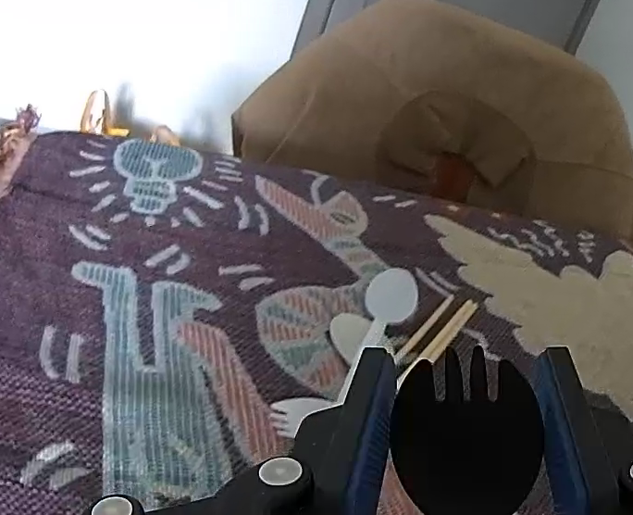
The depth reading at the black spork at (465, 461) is 10 centimeters.
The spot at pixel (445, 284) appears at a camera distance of 44 centimeters.
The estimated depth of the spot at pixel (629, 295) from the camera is 51 centimeters.
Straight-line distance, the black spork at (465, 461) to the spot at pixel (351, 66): 67 centimeters.
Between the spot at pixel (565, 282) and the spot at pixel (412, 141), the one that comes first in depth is the spot at pixel (565, 282).
